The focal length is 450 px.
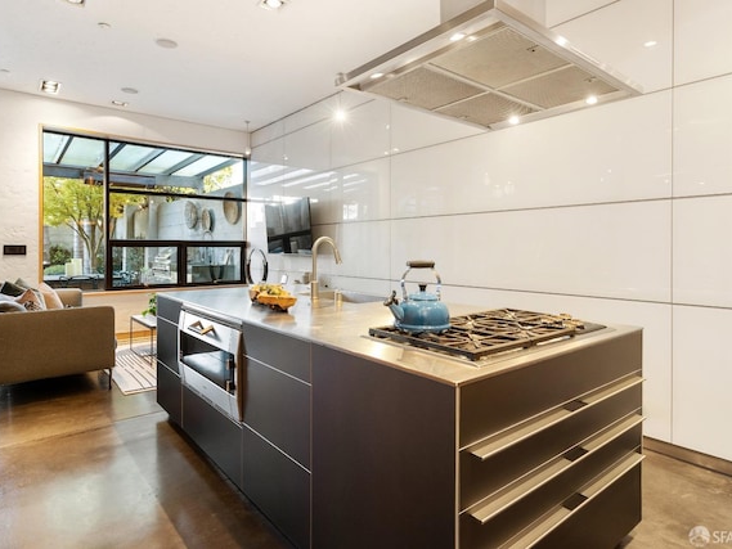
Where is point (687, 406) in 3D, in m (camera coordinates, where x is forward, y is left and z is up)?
(2.66, -1.89, -0.78)

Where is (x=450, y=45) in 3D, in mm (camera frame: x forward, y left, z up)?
(1479, -277, 749)

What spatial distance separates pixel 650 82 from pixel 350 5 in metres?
2.17

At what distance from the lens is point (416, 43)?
1.52 m

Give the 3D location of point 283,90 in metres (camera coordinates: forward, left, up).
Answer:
(5.30, 0.97, 2.16)

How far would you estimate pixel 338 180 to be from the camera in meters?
5.39

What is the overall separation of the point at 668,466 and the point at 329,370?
7.60ft

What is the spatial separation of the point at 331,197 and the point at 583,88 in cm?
387

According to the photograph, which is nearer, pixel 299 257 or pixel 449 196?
pixel 449 196

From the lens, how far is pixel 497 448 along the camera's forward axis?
1160mm

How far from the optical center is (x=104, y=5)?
11.3 ft

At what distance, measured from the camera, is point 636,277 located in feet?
9.27

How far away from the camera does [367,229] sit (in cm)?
501

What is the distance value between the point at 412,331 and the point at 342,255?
3.93m

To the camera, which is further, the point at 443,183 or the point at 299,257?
the point at 299,257

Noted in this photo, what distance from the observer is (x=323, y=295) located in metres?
3.14

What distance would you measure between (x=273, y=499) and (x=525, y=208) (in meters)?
2.64

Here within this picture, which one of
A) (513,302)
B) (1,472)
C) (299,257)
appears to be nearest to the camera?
(1,472)

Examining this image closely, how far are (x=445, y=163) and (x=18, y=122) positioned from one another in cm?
511

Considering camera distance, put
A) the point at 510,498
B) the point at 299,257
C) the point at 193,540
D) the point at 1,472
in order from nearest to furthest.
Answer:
the point at 510,498
the point at 193,540
the point at 1,472
the point at 299,257

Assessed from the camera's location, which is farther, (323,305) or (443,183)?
(443,183)

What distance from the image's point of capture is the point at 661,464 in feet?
8.67

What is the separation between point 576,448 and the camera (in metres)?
1.48
